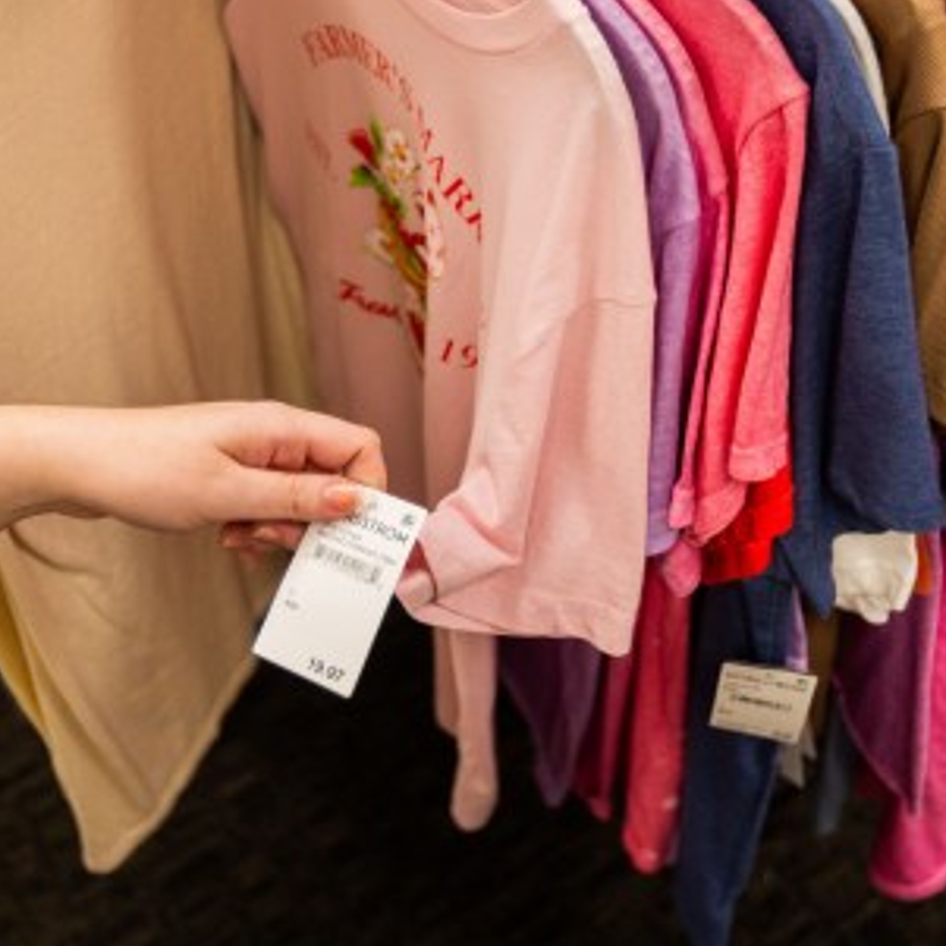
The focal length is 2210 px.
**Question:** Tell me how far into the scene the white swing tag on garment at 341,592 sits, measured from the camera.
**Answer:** approximately 0.915 m

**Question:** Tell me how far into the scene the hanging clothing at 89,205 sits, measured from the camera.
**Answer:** approximately 1.101 m

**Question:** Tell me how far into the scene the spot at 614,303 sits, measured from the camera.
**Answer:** approximately 0.928 m

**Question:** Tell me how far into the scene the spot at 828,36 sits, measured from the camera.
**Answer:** approximately 0.865 m

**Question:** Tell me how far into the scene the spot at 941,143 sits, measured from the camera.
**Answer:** approximately 0.885 m

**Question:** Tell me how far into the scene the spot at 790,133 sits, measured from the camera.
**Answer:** approximately 0.880 m

